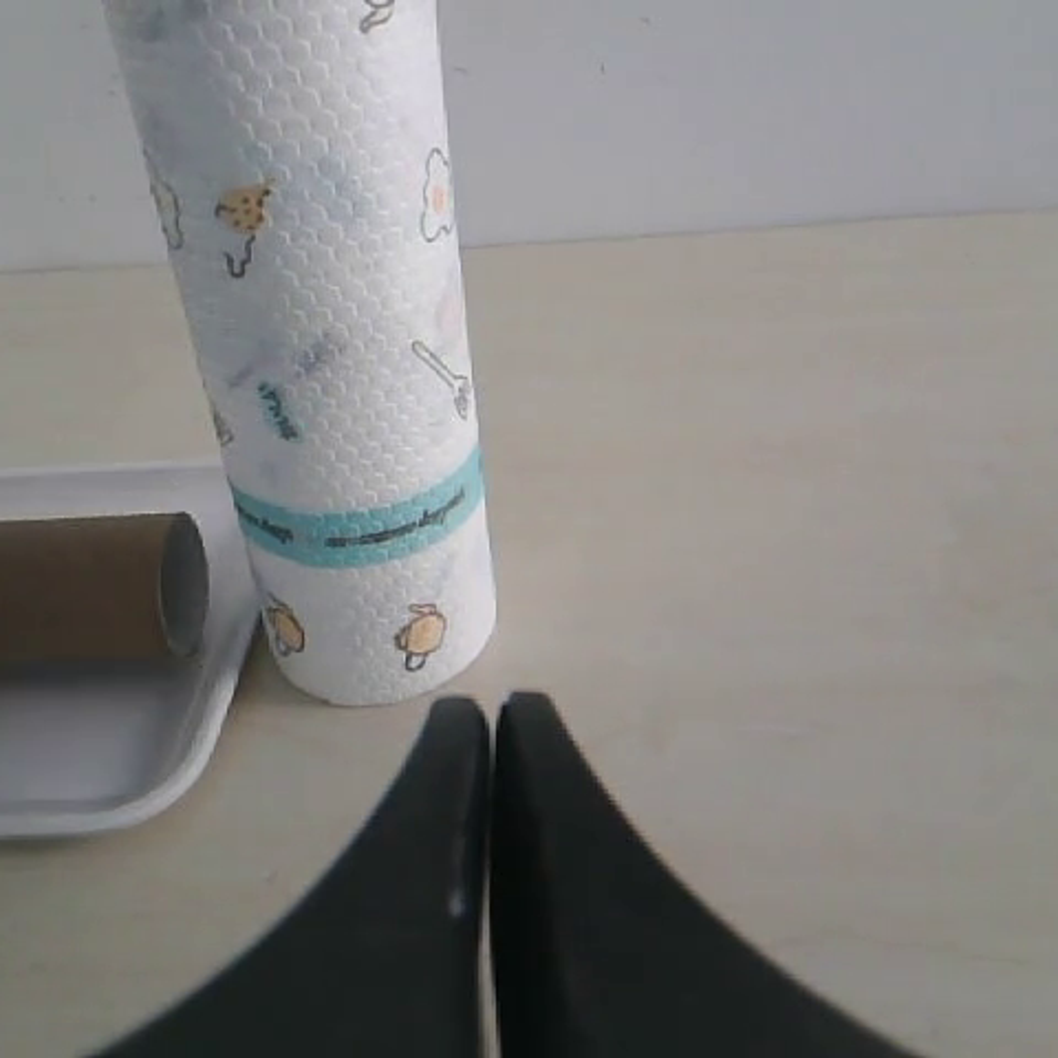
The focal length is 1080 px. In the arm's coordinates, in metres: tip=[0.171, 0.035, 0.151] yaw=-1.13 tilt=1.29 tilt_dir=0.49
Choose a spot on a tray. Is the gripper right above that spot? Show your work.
Tray: at (16, 774)
Where the gripper would land: below the picture
Error right in the picture: about -0.177 m
Error up in the picture: about 0.151 m
Picture right, in the arm's axes = (cos(yaw), sin(yaw)) = (cos(-1.13), sin(-1.13)) = (0.427, -0.904)
Picture up, in the arm's axes = (-sin(yaw), cos(yaw)) = (0.904, 0.427)
Move = error right * picture right + error up * picture up = -0.177 * (0.427, -0.904) + 0.151 * (0.904, 0.427) = (0.061, 0.224) m
New position = tip + move = (0.171, 0.035) + (0.061, 0.224) = (0.232, 0.259) m
Length of the move = sqrt(0.061^2 + 0.224^2) = 0.232 m
Lined up (within 0.02 m)? 0.232 >= 0.02, so no
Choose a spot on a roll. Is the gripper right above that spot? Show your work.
Roll: at (336, 375)
Where the gripper would land: below the picture
Error right in the picture: about -0.051 m
Error up in the picture: about 0.178 m
Picture right, in the arm's axes = (cos(yaw), sin(yaw)) = (cos(-1.13), sin(-1.13)) = (0.427, -0.904)
Picture up, in the arm's axes = (-sin(yaw), cos(yaw)) = (0.904, 0.427)
Move = error right * picture right + error up * picture up = -0.051 * (0.427, -0.904) + 0.178 * (0.904, 0.427) = (0.139, 0.122) m
New position = tip + move = (0.171, 0.035) + (0.139, 0.122) = (0.310, 0.157) m
Length of the move = sqrt(0.139^2 + 0.122^2) = 0.185 m
Lined up (within 0.02 m)? 0.185 >= 0.02, so no
